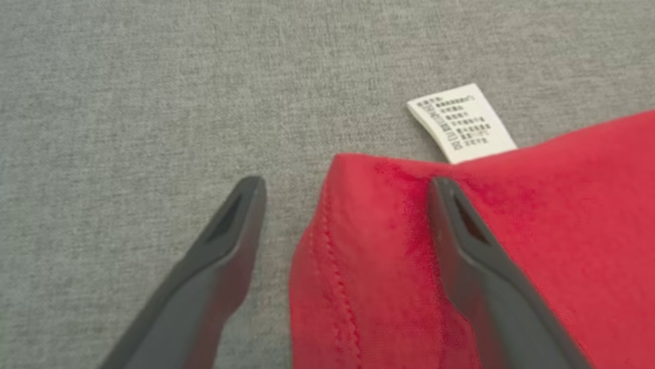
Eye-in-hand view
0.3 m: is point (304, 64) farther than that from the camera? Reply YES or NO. NO
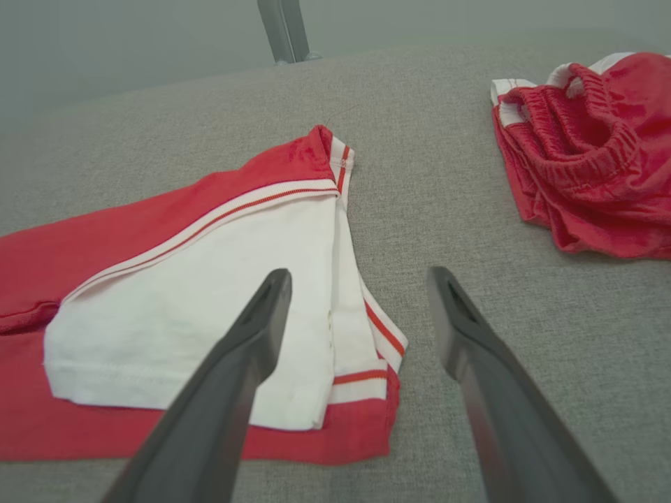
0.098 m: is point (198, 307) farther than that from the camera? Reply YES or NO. YES
